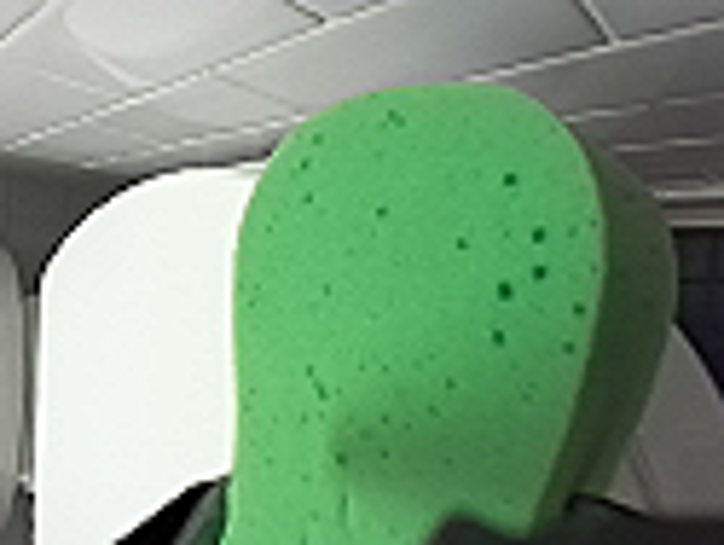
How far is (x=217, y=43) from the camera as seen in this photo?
0.21 meters

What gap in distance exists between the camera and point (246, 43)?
0.21m

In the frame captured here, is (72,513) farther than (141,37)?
Yes

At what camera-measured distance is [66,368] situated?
0.37 meters

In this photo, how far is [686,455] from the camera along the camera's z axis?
0.601ft

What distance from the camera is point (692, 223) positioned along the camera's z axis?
52.5 centimetres

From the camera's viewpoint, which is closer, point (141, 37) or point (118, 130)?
point (141, 37)

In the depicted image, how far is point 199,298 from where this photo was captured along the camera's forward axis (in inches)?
11.02

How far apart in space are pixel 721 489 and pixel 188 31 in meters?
0.26

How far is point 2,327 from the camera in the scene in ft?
1.61

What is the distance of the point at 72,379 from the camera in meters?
0.37

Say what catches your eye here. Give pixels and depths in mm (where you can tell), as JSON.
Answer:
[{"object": "sponge", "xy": [437, 321]}, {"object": "white lid", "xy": [130, 391], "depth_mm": 320}]

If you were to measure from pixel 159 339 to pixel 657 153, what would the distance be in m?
0.34

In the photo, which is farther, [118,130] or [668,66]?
[118,130]

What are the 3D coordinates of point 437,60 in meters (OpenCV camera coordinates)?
(0.032, -0.092, 0.225)

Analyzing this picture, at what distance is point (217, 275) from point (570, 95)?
19.9 centimetres

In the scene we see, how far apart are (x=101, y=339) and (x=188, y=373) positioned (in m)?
0.11

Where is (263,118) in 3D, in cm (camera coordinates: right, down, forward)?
(-6.2, -9.7, 31.4)
